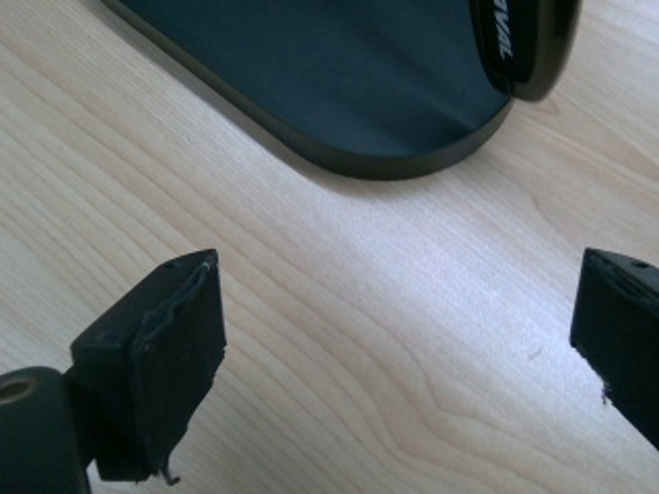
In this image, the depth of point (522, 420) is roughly 19.4 cm.
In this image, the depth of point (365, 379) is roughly 20.5 cm.
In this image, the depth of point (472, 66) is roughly 23.9 cm.
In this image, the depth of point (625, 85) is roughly 22.9 cm.
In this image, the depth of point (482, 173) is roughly 22.4 cm.
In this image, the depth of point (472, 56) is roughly 24.0 cm.
